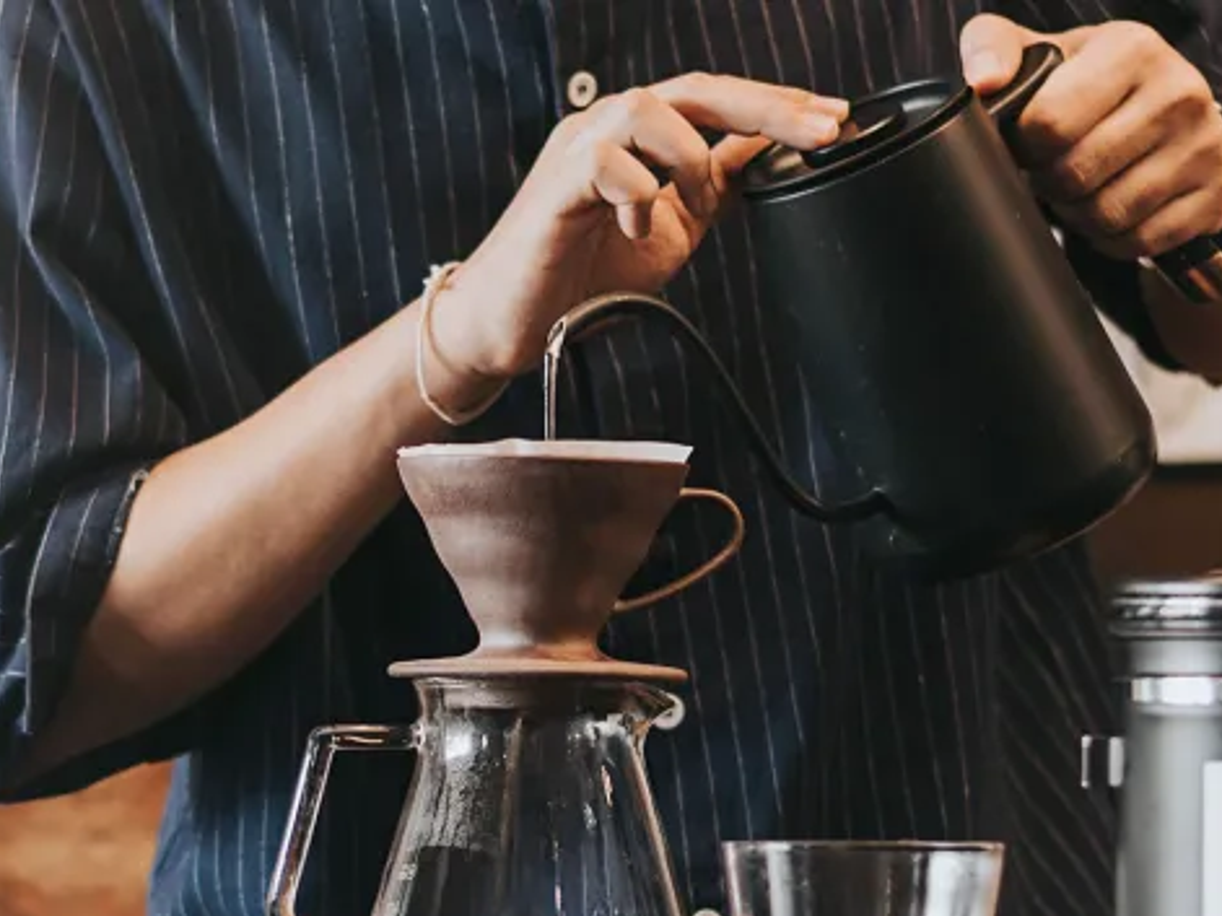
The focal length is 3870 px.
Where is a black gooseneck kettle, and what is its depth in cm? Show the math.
Position in the image: (932, 336)
Edge pixels: (834, 144), (1041, 548)
Apparent size = √((1041 - 834)² + (548 - 144)²) = 454 px
Actual size ≈ 16.7 cm
Depth = focal length · actual size / apparent size = 3870 · 16.7 / 454 = 142.4 cm
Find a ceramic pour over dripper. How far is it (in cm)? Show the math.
Position in the image: (551, 543)
Edge pixels: (439, 559), (740, 517)
Apparent size = √((740 - 439)² + (559 - 517)²) = 304 px
Actual size ≈ 10.2 cm
Depth = focal length · actual size / apparent size = 3870 · 10.2 / 304 = 129.8 cm
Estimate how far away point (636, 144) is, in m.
1.46
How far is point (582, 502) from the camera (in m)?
1.29
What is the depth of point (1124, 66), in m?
1.54
